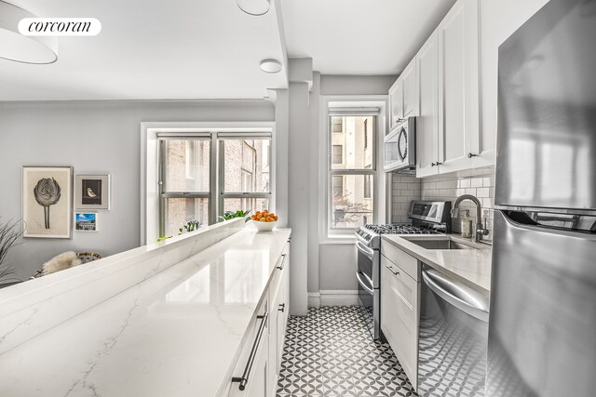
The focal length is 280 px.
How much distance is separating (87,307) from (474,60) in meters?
2.04

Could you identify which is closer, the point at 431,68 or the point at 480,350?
the point at 480,350

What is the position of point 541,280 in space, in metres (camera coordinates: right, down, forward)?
(0.53, 0.18, 0.61)

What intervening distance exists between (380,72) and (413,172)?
1.24m

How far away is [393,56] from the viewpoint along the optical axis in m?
2.78

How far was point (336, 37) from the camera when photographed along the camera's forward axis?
8.12 feet

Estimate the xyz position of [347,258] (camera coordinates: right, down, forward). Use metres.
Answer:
(0.57, 0.68, 3.17)

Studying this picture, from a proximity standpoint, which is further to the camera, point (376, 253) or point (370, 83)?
point (370, 83)

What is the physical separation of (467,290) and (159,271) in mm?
1271

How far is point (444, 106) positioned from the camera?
1887 mm

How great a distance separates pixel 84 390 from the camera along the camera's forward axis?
446 mm

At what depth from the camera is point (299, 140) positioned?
289 cm

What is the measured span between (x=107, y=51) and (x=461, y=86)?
2573 mm

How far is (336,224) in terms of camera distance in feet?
11.1

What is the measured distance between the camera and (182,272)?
46.4 inches

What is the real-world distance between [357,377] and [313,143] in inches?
87.5

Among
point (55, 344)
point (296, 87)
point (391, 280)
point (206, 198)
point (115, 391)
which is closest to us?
point (115, 391)

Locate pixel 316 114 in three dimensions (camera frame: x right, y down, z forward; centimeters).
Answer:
(21, -95, 314)

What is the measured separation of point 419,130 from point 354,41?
1022mm

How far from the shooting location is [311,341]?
7.75 ft

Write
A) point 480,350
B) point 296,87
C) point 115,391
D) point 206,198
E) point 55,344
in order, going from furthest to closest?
point 206,198
point 296,87
point 480,350
point 55,344
point 115,391

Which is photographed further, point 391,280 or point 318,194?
point 318,194

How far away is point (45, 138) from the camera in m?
3.49
